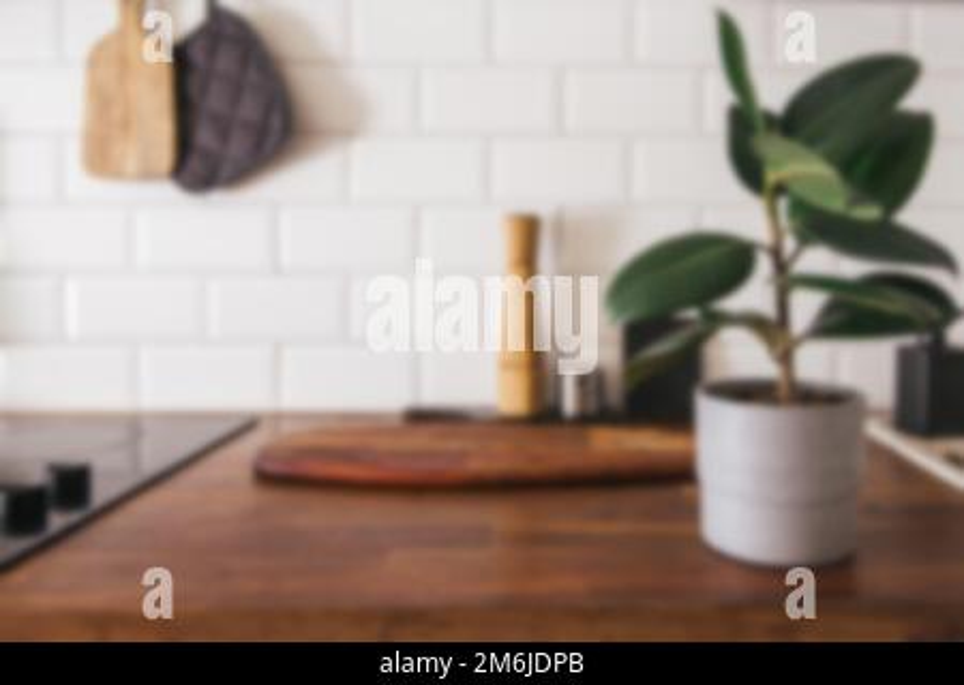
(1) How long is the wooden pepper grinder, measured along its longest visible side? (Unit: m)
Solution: 0.247
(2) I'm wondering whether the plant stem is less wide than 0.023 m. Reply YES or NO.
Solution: YES
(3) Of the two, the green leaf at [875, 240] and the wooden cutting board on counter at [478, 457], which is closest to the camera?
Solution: green leaf
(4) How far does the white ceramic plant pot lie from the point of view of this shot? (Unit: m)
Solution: 0.875
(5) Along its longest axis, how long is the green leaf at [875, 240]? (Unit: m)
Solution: 0.116
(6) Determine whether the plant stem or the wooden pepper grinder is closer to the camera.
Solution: plant stem
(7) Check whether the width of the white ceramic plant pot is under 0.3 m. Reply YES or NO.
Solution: YES
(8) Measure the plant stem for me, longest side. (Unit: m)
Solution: 0.174
